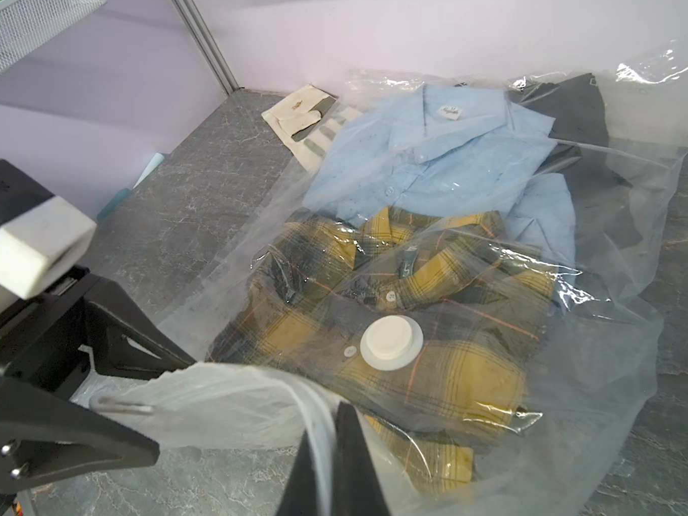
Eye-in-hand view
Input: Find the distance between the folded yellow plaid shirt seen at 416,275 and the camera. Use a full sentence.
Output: Along the camera's viewing axis, the folded yellow plaid shirt seen at 416,275 is 355 millimetres out.
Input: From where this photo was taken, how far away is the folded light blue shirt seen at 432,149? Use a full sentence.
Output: From the viewpoint of this photo, the folded light blue shirt seen at 432,149 is 433 millimetres away.
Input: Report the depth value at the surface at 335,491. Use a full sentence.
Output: In camera coordinates, the surface at 335,491 has a depth of 70 millimetres.
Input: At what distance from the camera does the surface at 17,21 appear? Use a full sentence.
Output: The distance between the lens and the surface at 17,21 is 469 millimetres.
